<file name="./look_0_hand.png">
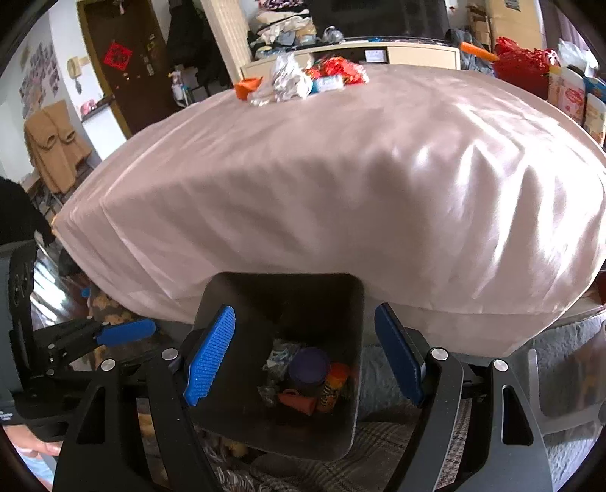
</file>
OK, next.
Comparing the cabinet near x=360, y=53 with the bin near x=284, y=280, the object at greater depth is the cabinet.
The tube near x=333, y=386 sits 13.5 in from the camera.
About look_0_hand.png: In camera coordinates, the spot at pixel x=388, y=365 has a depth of 14.2 in.
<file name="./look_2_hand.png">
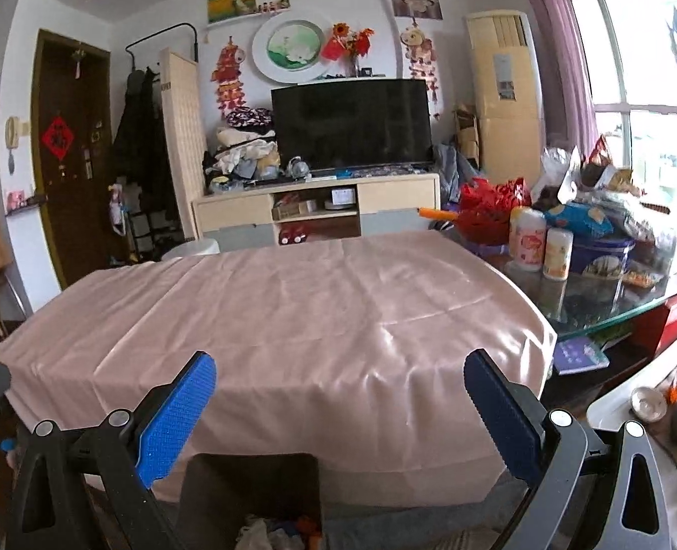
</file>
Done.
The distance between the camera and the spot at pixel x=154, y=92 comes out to 70.2 in.
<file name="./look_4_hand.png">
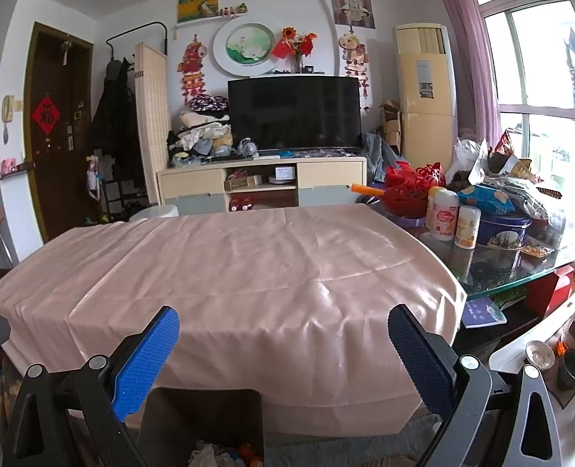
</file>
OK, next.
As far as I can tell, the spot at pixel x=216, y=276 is 15.9 in from the camera.
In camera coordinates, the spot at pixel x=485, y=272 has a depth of 14.2 in.
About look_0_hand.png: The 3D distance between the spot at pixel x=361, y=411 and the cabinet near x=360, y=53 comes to 69.8 in.
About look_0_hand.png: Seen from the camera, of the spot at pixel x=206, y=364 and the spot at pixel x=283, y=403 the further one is the spot at pixel x=283, y=403.
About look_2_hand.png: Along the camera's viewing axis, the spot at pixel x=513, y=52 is 53.2 in out.
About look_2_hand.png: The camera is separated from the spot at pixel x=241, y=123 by 70.3 in.
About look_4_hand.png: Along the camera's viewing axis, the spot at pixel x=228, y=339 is 11.2 in out.
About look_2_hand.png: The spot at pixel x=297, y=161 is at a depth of 73.5 in.
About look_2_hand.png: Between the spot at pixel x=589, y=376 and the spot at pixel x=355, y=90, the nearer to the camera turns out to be the spot at pixel x=589, y=376.
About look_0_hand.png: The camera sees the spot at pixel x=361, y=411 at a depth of 12.5 in.
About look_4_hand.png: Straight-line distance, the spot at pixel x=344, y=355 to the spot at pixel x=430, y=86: 81.0 in.
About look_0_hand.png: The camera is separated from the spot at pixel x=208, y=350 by 3.2 in.
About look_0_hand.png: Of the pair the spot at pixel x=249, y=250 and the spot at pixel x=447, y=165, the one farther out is the spot at pixel x=249, y=250.
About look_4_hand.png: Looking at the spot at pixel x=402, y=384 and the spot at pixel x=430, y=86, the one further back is the spot at pixel x=430, y=86.
